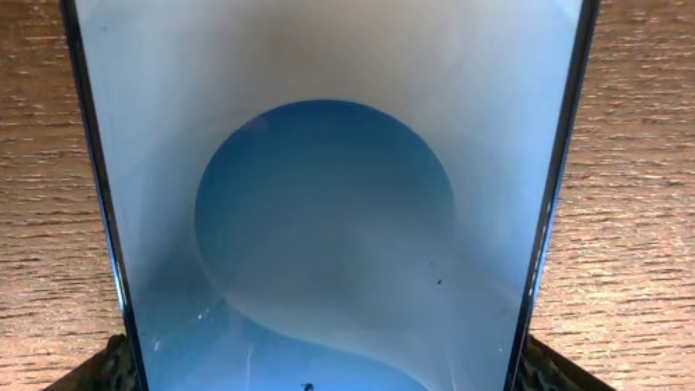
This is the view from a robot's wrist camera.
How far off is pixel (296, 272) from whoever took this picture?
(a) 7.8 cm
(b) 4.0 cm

a

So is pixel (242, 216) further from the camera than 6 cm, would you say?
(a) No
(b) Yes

b

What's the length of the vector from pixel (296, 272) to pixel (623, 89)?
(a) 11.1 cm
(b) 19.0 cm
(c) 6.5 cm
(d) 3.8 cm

c

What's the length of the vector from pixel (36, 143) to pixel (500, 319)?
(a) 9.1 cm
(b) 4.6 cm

a

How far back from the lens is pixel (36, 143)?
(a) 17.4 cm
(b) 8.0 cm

b

